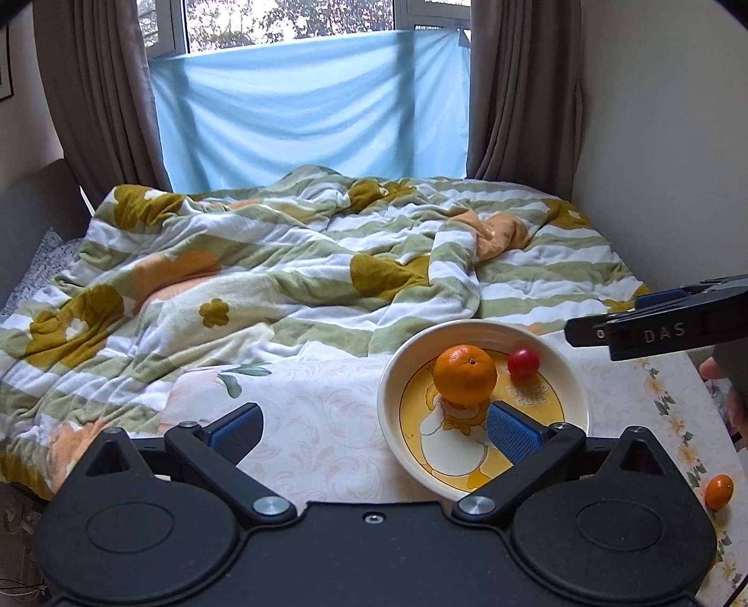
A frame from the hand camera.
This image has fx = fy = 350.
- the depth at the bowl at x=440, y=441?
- approx. 11.2 in
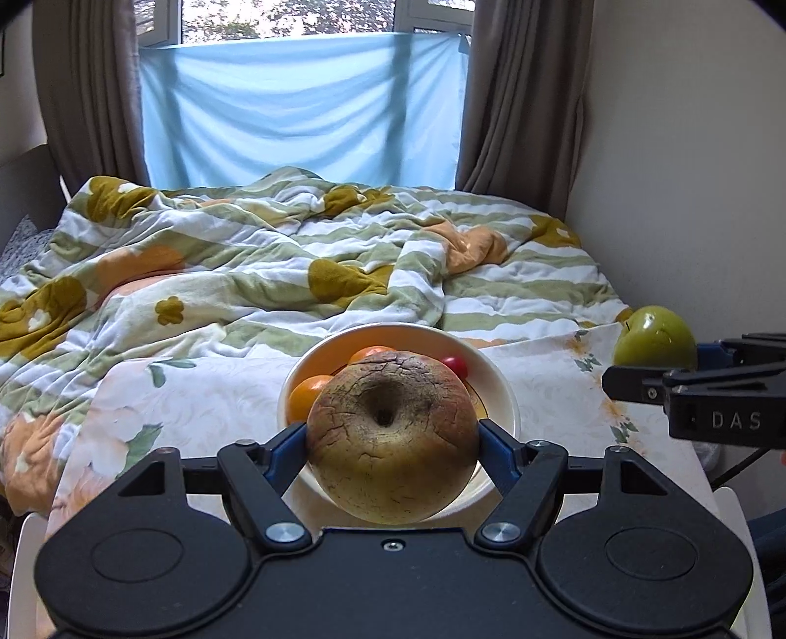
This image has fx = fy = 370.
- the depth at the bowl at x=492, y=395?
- approx. 12.5 in
